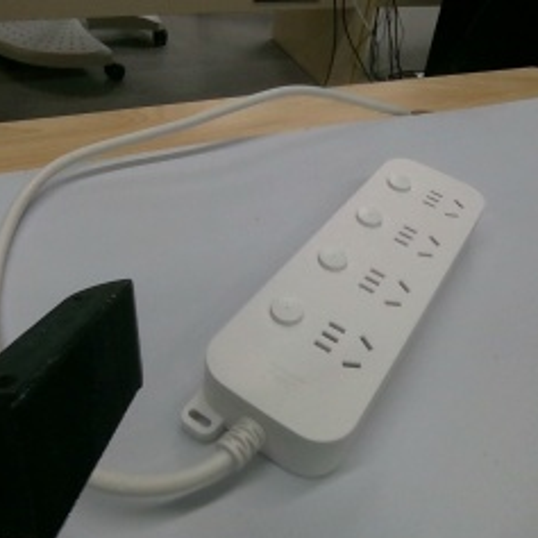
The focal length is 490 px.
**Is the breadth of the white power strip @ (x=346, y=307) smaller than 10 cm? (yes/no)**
yes

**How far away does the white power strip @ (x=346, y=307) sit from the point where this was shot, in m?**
The white power strip @ (x=346, y=307) is at a depth of 0.224 m.

